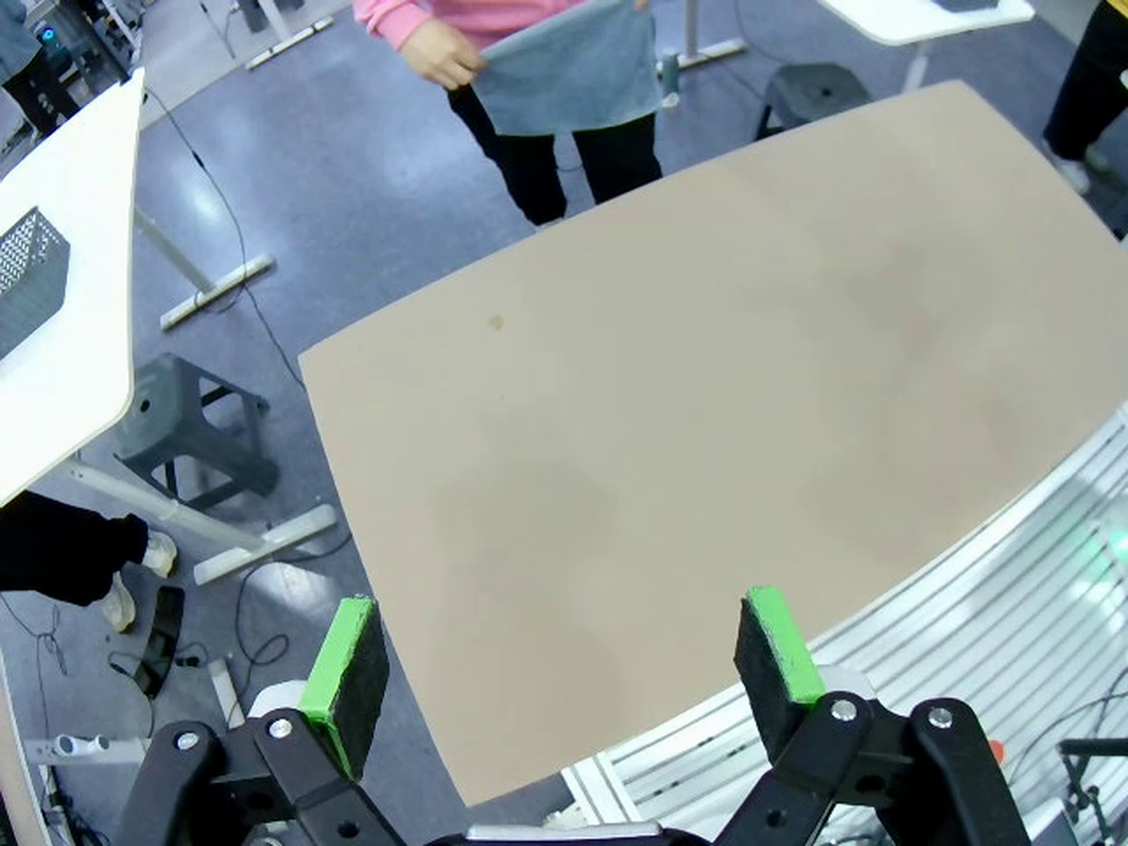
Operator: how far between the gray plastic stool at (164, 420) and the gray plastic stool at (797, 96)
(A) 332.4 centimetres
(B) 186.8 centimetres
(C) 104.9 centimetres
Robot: B
